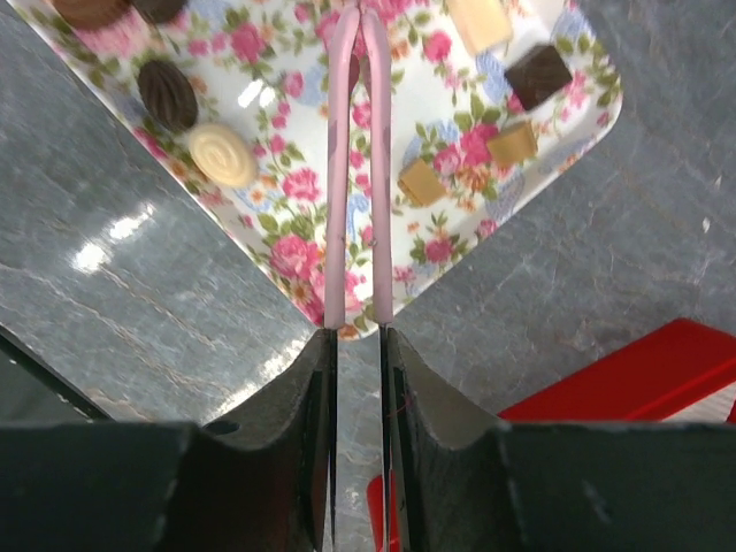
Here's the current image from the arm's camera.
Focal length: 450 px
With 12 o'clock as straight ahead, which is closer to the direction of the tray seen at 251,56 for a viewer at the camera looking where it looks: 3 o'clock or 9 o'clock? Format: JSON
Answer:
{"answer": "9 o'clock"}
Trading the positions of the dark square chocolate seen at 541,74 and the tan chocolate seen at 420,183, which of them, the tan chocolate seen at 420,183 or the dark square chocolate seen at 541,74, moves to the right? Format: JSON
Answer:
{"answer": "the tan chocolate"}
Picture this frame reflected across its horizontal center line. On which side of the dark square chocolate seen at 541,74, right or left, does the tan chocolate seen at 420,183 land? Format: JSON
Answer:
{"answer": "left"}
